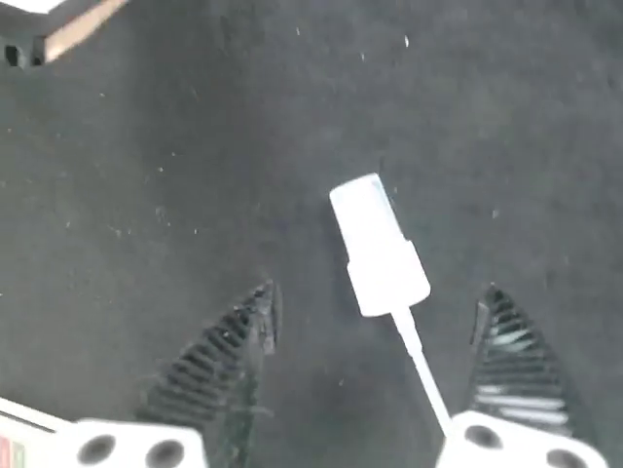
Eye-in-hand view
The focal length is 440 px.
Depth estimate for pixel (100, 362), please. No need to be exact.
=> 190 millimetres.
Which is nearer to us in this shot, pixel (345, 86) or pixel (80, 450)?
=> Pixel (80, 450).
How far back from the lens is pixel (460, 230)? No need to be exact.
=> 149 millimetres.
